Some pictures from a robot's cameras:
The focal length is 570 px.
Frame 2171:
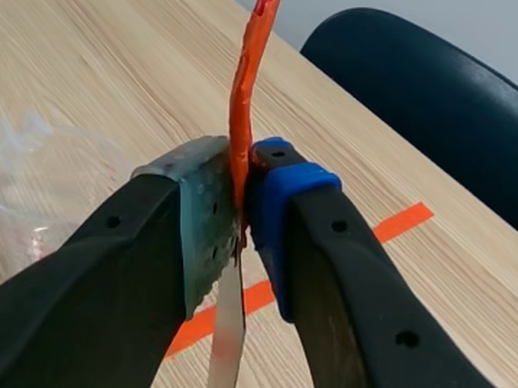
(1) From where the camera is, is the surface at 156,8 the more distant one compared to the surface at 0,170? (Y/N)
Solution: Y
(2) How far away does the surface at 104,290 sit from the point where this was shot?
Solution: 8.2 cm
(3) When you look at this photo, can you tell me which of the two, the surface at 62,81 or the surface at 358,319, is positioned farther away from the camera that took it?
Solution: the surface at 62,81
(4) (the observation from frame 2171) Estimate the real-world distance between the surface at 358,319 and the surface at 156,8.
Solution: 73.4 cm
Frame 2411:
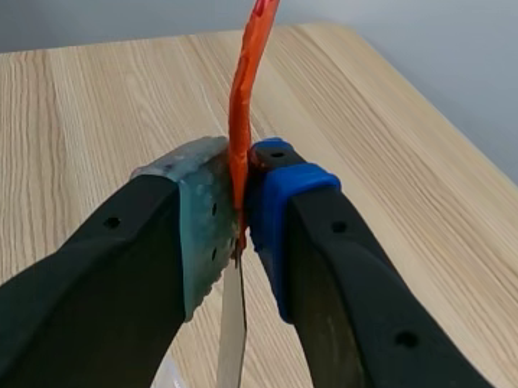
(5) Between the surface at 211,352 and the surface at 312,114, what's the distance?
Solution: 29.6 cm
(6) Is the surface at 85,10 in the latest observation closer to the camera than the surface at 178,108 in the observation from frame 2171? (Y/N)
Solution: N
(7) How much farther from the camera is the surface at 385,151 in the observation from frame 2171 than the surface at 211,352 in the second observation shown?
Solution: 21.3 cm
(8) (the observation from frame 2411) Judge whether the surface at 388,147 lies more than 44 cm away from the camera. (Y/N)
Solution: Y
